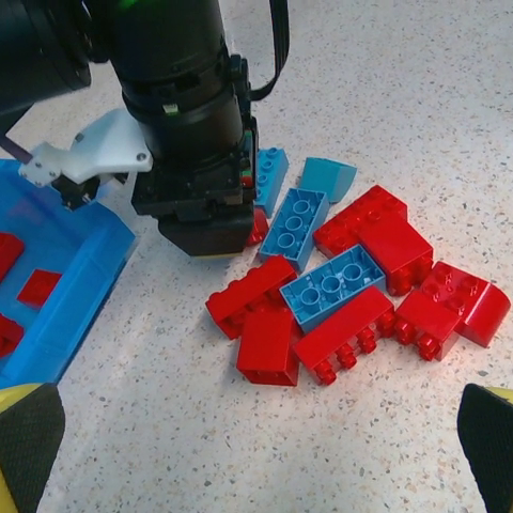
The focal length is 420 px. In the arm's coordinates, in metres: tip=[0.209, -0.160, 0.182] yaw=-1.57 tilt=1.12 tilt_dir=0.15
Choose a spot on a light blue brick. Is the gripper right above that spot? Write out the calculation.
Light blue brick: at (320, 293)
Spot straight below the gripper: (354, 495)
Gap right in the image ~ -0.006 m
Gap up in the image ~ 0.114 m
Image right, in the arm's axes = (cos(yaw), sin(yaw)) = (cos(-1.57), sin(-1.57)) = (0.001, -1.000)
Image up, in the arm's axes = (-sin(yaw), cos(yaw)) = (1.000, 0.001)
Move = gap right * image right + gap up * image up = -0.006 * (0.001, -1.000) + 0.114 * (1.000, 0.001) = (0.114, 0.006) m
New position = tip + move = (0.209, -0.160) + (0.114, 0.006) = (0.323, -0.154) m
Length of the move = sqrt(0.114**2 + 0.006**2) = 0.114 m
Lined up (within 0.02 m)? 0.114 >= 0.02, so no
